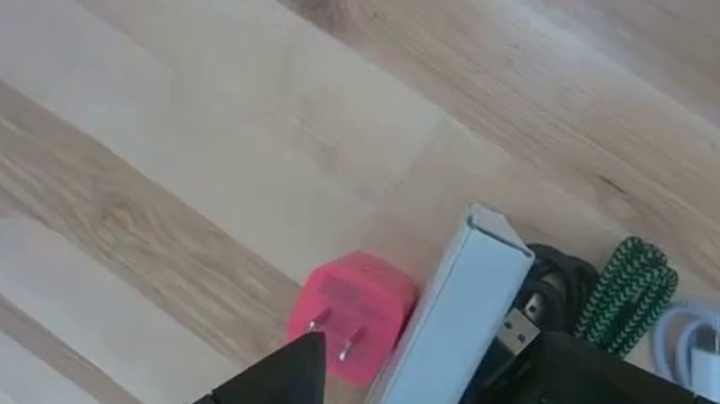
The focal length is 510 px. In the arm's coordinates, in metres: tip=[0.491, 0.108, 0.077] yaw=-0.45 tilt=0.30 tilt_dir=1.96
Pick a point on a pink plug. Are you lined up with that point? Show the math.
Pink plug: pixel (352, 314)
Going straight down, the gripper lands at: (437, 349)
Gap right in the image ≈ -0.032 m
Gap up in the image ≈ -0.005 m (as if seen from straight overhead; perspective puts the point's pixel above the landing spot)
Image right, in the arm's axes = (cos(yaw), sin(yaw)) = (cos(-0.45), sin(-0.45)) = (0.900, -0.435)
Image up, in the arm's axes = (-sin(yaw), cos(yaw)) = (0.435, 0.900)
Move = gap right · image right + gap up · image up = -0.032 · (0.900, -0.435) + (-0.005) · (0.435, 0.900) = (-0.031, 0.009) m
Target = tip + move = (0.491, 0.108) + (-0.031, 0.009) = (0.460, 0.117) m
Length of the move = √((-0.031)² + 0.009²) = 0.032 m
Lined up (within 0.02 m)? 0.032 ≥ 0.02, so no
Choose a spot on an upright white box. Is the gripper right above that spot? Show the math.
Upright white box: pixel (425, 376)
Going straight down, the gripper lands at: (437, 349)
Gap right in the image ≈ -0.002 m
Gap up in the image ≈ -0.005 m
Image right, in the arm's axes = (cos(yaw), sin(yaw)) = (cos(-0.45), sin(-0.45)) = (0.900, -0.435)
Image up, in the arm's axes = (-sin(yaw), cos(yaw)) = (0.435, 0.900)
Move = gap right · image right + gap up · image up = -0.002 · (0.900, -0.435) + (-0.005) · (0.435, 0.900) = (-0.004, -0.004) m
Target = tip + move = (0.491, 0.108) + (-0.004, -0.004) = (0.487, 0.104) m
Length of the move = √((-0.004)² + (-0.004)²) = 0.006 m
Lined up (within 0.02 m)? 0.006 < 0.02, so yes
